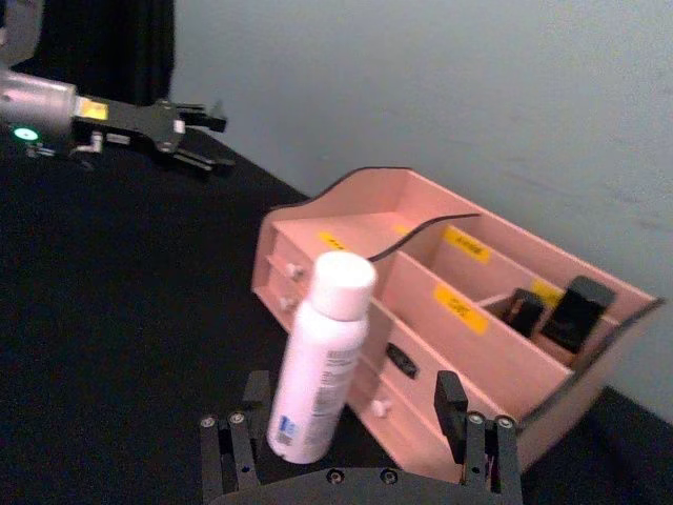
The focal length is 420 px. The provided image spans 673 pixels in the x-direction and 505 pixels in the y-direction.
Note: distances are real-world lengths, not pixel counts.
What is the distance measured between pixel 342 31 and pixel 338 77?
0.208ft

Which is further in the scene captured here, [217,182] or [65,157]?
[217,182]

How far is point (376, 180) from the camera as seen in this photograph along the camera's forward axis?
460mm

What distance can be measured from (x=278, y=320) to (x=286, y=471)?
0.157 m

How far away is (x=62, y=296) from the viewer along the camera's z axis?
0.366 m

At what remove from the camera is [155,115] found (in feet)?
1.390

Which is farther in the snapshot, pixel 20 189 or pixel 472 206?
pixel 20 189

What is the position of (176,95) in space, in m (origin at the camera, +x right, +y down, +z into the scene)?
(-0.385, -0.383, 1.002)

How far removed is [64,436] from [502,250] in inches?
14.93

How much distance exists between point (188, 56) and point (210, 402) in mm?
864

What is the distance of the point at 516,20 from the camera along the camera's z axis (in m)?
0.434

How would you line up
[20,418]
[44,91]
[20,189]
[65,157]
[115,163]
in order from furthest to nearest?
1. [115,163]
2. [20,189]
3. [65,157]
4. [44,91]
5. [20,418]

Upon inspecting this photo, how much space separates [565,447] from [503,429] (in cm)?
26.7

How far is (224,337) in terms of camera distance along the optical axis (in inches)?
14.53

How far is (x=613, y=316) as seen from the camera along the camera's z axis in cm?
32.9

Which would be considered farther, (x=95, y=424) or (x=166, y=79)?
(x=166, y=79)

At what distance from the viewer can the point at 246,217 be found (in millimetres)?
592

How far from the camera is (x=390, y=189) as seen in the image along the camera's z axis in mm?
481

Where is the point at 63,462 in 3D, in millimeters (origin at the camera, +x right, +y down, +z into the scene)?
(-162, 125, 245)

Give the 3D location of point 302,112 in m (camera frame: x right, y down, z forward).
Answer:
(-0.054, -0.237, 0.697)

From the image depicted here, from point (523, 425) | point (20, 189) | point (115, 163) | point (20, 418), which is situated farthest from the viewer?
point (115, 163)

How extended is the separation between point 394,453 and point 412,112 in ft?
1.376

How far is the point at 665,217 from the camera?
0.377 m
